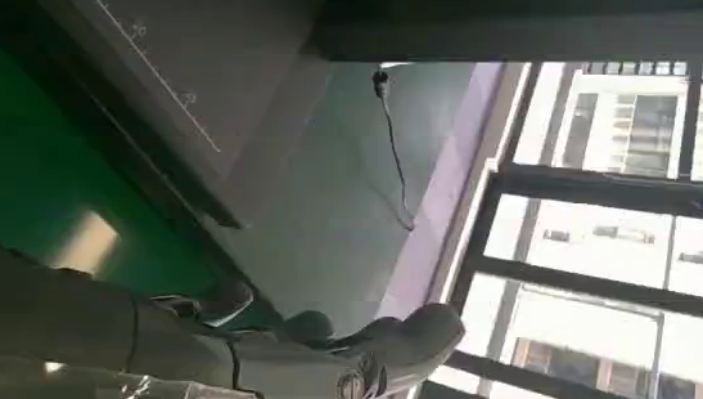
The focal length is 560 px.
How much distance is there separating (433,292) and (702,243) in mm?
1414

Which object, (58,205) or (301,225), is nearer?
(58,205)

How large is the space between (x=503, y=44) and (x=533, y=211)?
3.139m

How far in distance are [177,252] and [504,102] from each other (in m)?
3.202

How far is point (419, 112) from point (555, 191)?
2.807m

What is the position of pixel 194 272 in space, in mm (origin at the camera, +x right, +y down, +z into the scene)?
(-133, 61, 463)

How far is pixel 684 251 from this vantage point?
9.898 feet

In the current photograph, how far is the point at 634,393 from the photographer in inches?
110.65

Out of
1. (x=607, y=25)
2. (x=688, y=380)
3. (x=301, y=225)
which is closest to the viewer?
(x=607, y=25)

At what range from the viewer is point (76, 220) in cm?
35.9

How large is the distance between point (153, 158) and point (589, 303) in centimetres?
309.9

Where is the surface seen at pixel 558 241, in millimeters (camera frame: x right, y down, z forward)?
(1164, 233, 3230)

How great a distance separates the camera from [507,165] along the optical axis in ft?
11.256

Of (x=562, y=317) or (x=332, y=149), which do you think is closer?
(x=332, y=149)

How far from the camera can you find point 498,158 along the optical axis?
3.315 m

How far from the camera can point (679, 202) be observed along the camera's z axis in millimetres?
3068

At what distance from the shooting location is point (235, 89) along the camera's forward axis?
1.153 ft

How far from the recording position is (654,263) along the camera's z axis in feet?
9.936

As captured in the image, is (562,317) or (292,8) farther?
(562,317)

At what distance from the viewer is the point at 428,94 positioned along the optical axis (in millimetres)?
705

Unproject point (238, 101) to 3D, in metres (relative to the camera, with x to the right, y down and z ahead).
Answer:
(-0.074, -0.064, 0.355)

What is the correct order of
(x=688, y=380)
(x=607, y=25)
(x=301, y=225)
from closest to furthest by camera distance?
(x=607, y=25), (x=301, y=225), (x=688, y=380)

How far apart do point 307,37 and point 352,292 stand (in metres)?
0.307
